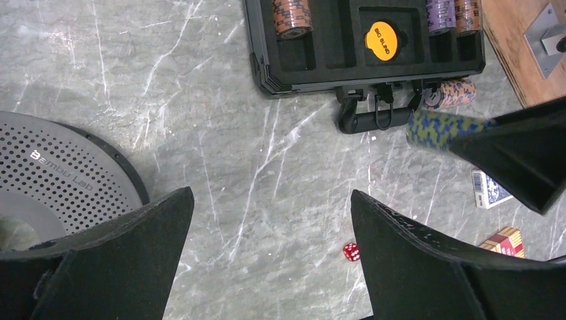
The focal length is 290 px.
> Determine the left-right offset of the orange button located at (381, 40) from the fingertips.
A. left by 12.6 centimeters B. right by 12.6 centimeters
B
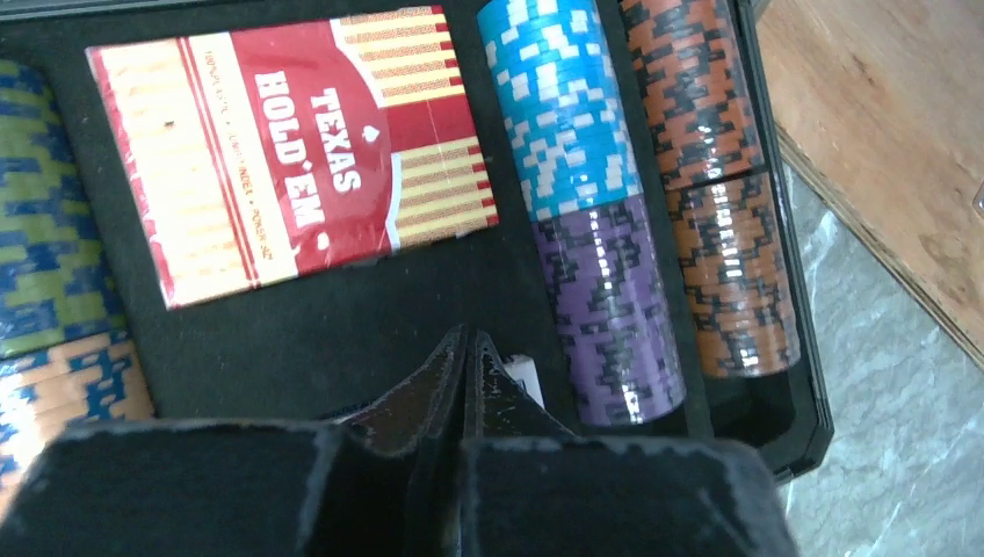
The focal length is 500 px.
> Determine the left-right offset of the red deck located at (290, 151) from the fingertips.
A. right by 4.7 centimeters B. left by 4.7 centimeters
B
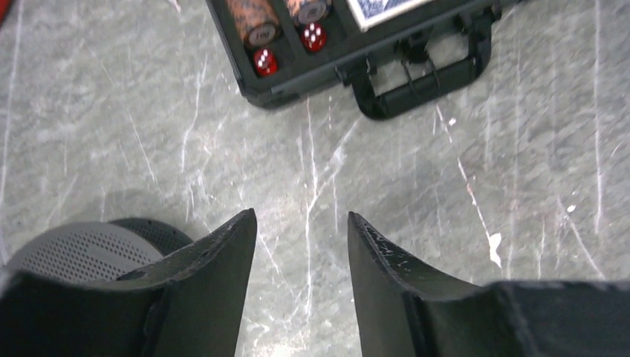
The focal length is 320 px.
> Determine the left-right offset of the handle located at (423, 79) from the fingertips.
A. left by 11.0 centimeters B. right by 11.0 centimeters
B
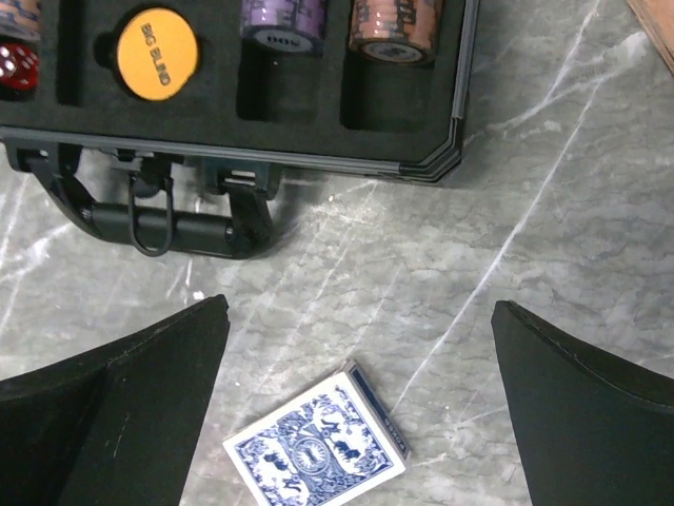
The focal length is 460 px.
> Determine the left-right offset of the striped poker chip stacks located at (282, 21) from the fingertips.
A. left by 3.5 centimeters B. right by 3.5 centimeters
A
